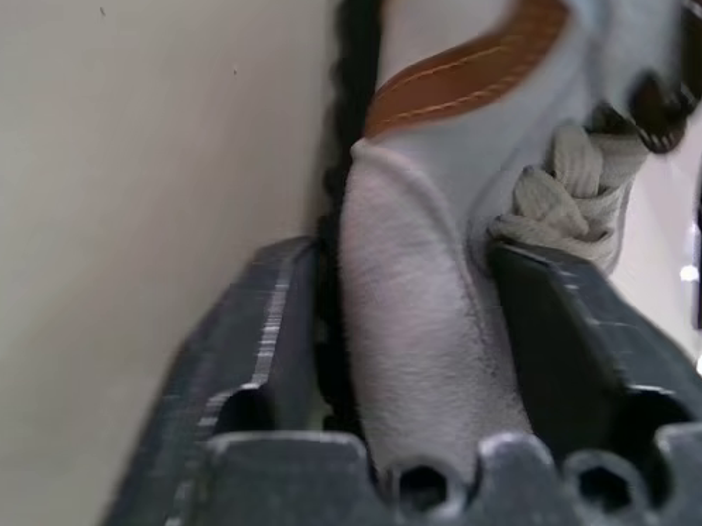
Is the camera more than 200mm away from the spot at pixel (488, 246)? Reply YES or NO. NO
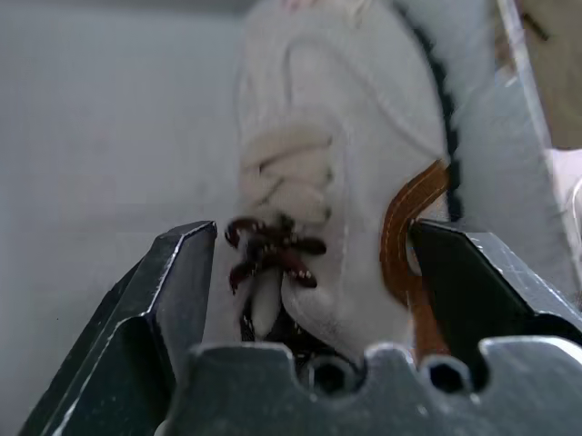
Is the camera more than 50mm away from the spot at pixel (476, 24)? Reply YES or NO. YES
